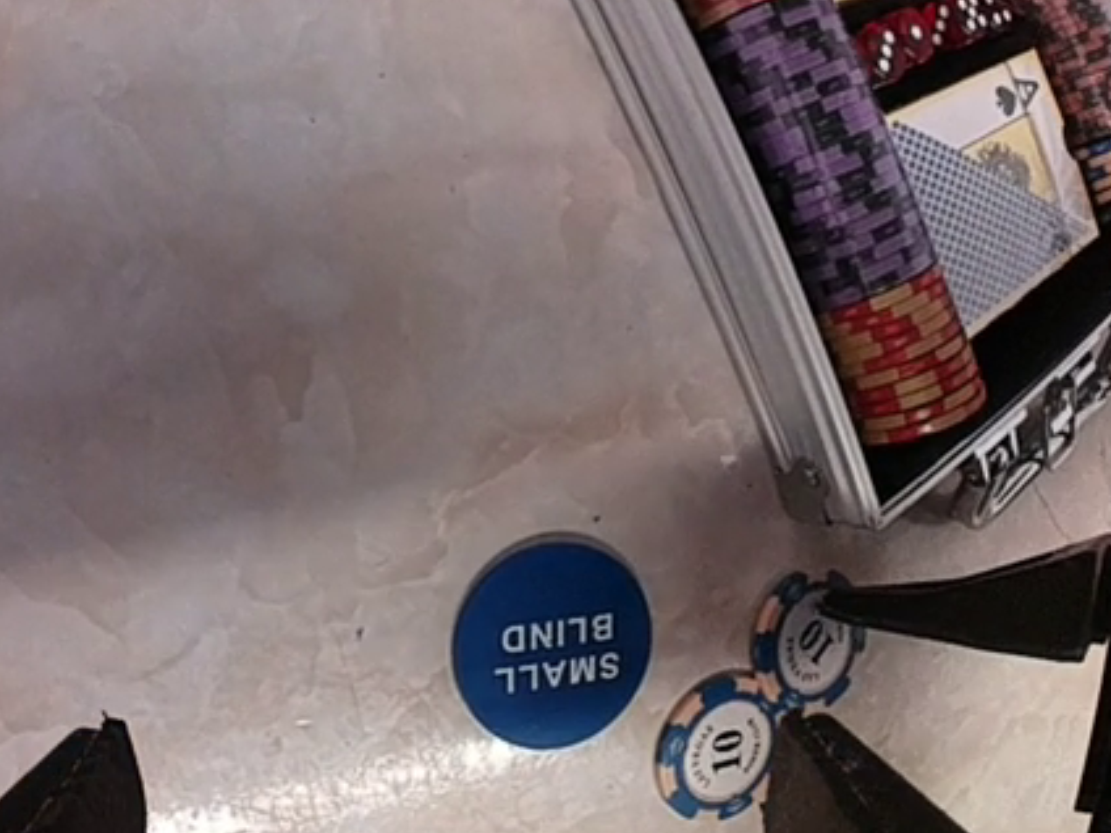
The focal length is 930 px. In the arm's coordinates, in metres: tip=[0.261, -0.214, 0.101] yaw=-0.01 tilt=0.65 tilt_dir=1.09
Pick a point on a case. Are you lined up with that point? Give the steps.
Case: pixel (1057, 354)
Where the gripper would land if lowered straight down: (297, 618)
Offset right in the picture ≈ 0.200 m
Offset up in the picture ≈ 0.051 m
Picture right, in the arm's axes = (cos(yaw), sin(yaw)) = (cos(-0.01), sin(-0.01)) = (1.000, -0.010)
Picture up, in the arm's axes = (-sin(yaw), cos(yaw)) = (0.010, 1.000)
Move = offset right · picture right + offset up · picture up = 0.200 · (1.000, -0.010) + 0.051 · (0.010, 1.000) = (0.201, 0.049) m
Goal = tip + move = (0.261, -0.214) + (0.201, 0.049) = (0.462, -0.165) m
Length of the move = √(0.201² + 0.049²) = 0.207 m
Lined up (within 0.02 m)? 0.207 ≥ 0.02, so no
